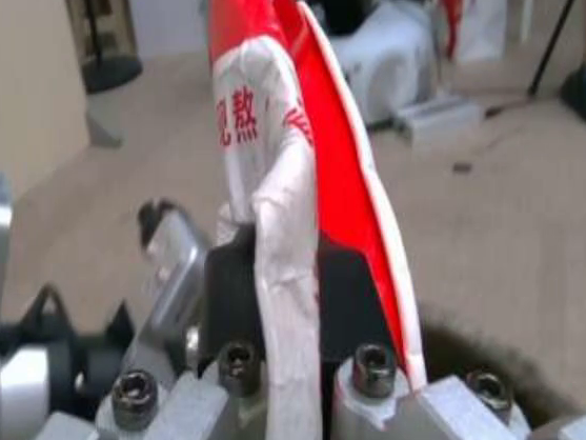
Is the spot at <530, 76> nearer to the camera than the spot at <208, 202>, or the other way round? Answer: the spot at <208, 202>
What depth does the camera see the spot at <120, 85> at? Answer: around 2.26 m
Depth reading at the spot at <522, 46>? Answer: around 2.03 m
